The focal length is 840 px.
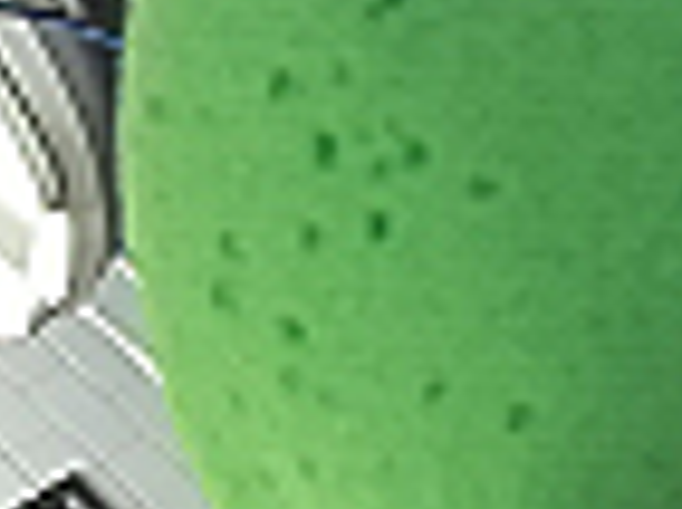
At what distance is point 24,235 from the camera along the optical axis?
828mm

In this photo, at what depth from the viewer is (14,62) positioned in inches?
26.25

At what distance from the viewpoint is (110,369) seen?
1.231 m

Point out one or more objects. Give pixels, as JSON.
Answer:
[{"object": "sponge", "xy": [677, 264]}]

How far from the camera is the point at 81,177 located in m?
0.693

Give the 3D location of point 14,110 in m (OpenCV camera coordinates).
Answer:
(-0.241, -0.106, 0.663)

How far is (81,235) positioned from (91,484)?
20.42 inches

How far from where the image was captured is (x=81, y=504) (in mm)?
1098

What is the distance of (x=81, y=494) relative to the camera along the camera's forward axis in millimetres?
1107

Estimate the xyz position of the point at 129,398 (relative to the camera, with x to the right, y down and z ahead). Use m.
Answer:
(-0.294, 0.204, 1.205)

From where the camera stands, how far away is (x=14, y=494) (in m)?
1.097

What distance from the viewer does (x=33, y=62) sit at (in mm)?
666
